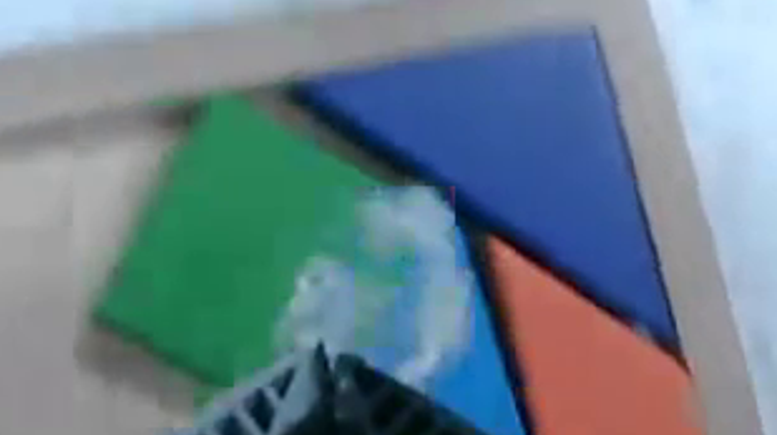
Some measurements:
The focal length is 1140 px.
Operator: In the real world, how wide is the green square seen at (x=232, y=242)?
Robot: 2.1 cm
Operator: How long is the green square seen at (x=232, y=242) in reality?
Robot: 3.3 cm
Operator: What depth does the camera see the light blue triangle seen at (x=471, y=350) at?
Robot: 15.1 cm
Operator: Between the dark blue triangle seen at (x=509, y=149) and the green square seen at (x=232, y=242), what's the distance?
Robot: 4.0 cm
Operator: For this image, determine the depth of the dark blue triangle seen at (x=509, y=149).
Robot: 15.6 cm
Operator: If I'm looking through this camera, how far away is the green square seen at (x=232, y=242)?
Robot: 14.7 cm
